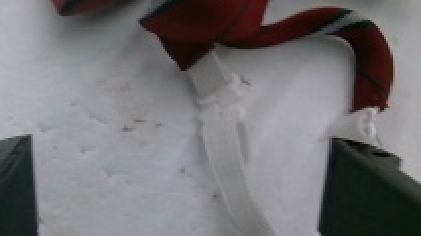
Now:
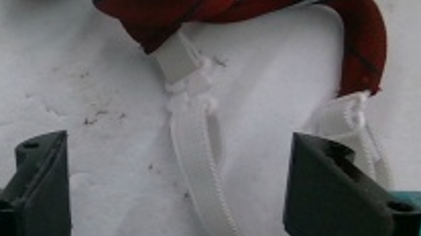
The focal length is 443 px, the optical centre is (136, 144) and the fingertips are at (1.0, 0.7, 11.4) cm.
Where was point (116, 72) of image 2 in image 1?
[153, 86]
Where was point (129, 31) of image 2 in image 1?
[167, 50]
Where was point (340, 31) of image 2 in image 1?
[351, 58]
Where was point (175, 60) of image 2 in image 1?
[208, 76]
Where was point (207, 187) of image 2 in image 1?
[239, 187]
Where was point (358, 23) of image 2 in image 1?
[368, 50]
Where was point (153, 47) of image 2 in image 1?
[187, 65]
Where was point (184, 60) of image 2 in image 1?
[215, 75]
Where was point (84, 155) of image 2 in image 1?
[122, 158]
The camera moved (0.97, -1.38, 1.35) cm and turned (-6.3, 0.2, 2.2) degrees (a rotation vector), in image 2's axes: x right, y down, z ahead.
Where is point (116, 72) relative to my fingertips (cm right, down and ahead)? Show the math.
Same point in image 1: (153, 86)
Lens distortion: small
Without the rotation = (153, 86) rotated by (6.3, -0.2, -2.2) degrees = (149, 35)
Shift in y = 35 - 72 = -37 px
Pixels from centre = 35 - 144 = -109 px
Depth = (focal length · move down - pixels from centre · move ahead) / shift = (443 · (-1.38) - (-109) · 1.35) / (-37) = (-611.34 - (-147.15)) / (-37) = -464.19 / (-37) = 12.5 cm
Right of the camera = (x - centre x) · depth / focal length = (116 - 136) · 12.5 / 443 = -0.6 cm
Down from the camera = (y - centre y) · depth / focal length = (72 - 144) · 12.5 / 443 = -2.0 cm
Offset = (right, down, depth) - fingertips = (-0.6, -2.0, 12.5) - (1.0, 0.7, 11.4) = (-1.6, -2.7, 1.1) cm
Between the fingers? no
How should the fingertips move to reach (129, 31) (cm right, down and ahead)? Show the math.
Same point in image 1: (167, 50)
Lens distortion: small
Without the rotation = (167, 50) rotated by (6.3, -0.2, -2.2) degrees = (162, -3)
Shift in y = -3 - 31 = -34 px
Pixels from centre = -3 - 144 = -147 px
Depth = (focal length · move down - pixels from centre · move ahead) / shift = (443 · (-1.38) - (-147) · 1.35) / (-34) = (-611.34 - (-198.45)) / (-34) = -412.89 / (-34) = 12.1 cm
Right of the camera = (x - centre x) · depth / focal length = (129 - 136) · 12.1 / 443 = -0.2 cm
Down from the camera = (y - centre y) · depth / focal length = (31 - 144) · 12.1 / 443 = -3.1 cm
Offset = (right, down, depth) - fingertips = (-0.2, -3.1, 12.1) - (1.0, 0.7, 11.4) = (-1.2, -3.8, 0.7) cm
Between the fingers? no
